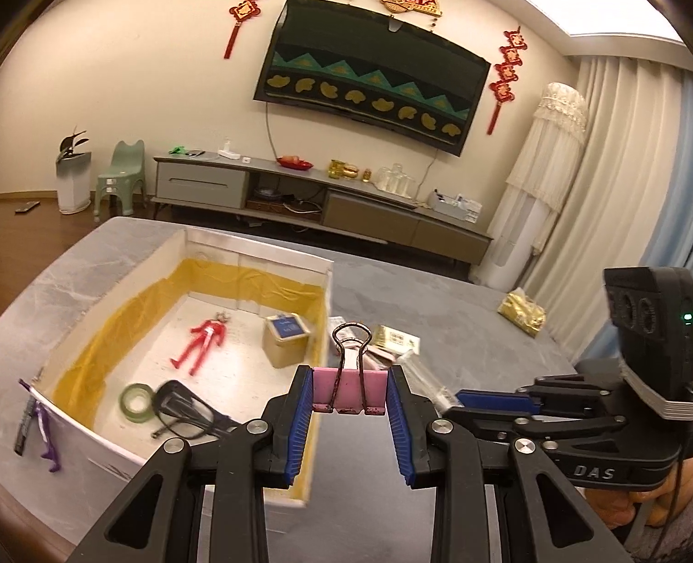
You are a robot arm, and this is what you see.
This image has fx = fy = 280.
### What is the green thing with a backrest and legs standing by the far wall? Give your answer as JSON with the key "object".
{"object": "chair"}

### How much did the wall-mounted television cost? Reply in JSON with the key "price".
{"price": "can't tell from the photo"}

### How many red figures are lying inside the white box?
Just one

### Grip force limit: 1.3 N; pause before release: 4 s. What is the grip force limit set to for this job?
1.3 N

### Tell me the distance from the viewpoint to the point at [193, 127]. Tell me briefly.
About 150.4 cm from the camera.

